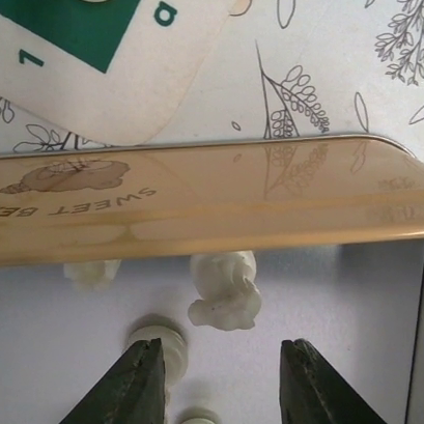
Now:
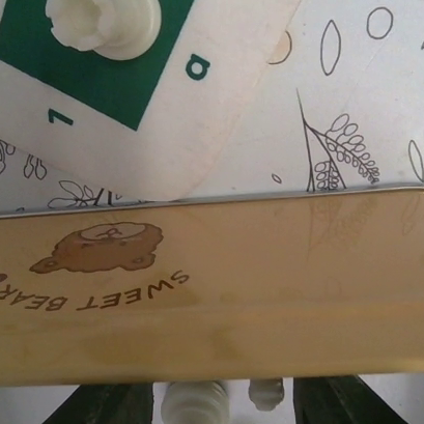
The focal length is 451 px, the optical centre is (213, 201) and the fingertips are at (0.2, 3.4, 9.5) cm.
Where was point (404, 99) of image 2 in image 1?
[351, 53]
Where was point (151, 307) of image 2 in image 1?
[120, 210]
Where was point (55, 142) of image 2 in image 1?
[24, 83]
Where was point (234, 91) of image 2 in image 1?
[198, 38]
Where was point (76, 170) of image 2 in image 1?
[44, 111]
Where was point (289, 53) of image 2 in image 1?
[249, 6]
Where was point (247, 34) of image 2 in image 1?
out of view
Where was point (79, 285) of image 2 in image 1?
[49, 200]
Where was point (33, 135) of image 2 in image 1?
[2, 75]
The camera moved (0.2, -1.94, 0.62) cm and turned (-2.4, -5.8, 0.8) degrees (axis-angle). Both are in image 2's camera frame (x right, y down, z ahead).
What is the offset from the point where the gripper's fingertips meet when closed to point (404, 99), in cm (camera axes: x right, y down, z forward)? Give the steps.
In image 1: (351, 53)
Lens distortion: small
Without the rotation = (351, 53) rotated by (2.4, 5.8, -0.8) degrees = (403, 23)
Parallax in y = 23 - 99 = -76 px
Pixels from centre = 23 - 201 = -178 px
Depth = (focal length * move down - pixels from centre * move ahead) / parallax = (451 * (-1.94) - (-178) * 0.62) / (-76) = (-874.94 - (-110.36)) / (-76) = -764.58 / (-76) = 10.1 cm
Right of the camera = (x - centre x) * depth / focal length = (404 - 213) * 10.1 / 451 = 4.3 cm
Down from the camera = (y - centre y) * depth / focal length = (99 - 201) * 10.1 / 451 = -2.3 cm
Offset = (right, down, depth) - fingertips = (4.3, -2.3, 10.1) - (0.2, 3.4, 9.5) = (4.1, -5.7, 0.6) cm
Between the fingers? no
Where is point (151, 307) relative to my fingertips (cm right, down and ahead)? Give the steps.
In image 1: (120, 210)
Lens distortion: small
Without the rotation = (120, 210) rotated by (2.4, 5.8, -0.8) degrees = (167, 192)
Parallax in y = 192 - 307 = -115 px
Pixels from centre = 192 - 201 = -9 px
Depth = (focal length * move down - pixels from centre * move ahead) / parallax = (451 * (-1.94) - (-9) * 0.62) / (-115) = (-874.94 - (-5.58)) / (-115) = -869.36 / (-115) = 7.6 cm
Right of the camera = (x - centre x) * depth / focal length = (151 - 213) * 7.6 / 451 = -1.0 cm
Down from the camera = (y - centre y) * depth / focal length = (307 - 201) * 7.6 / 451 = 1.8 cm
Offset = (right, down, depth) - fingertips = (-1.0, 1.8, 7.6) - (0.2, 3.4, 9.5) = (-1.2, -1.6, -1.9) cm
Between the fingers? no
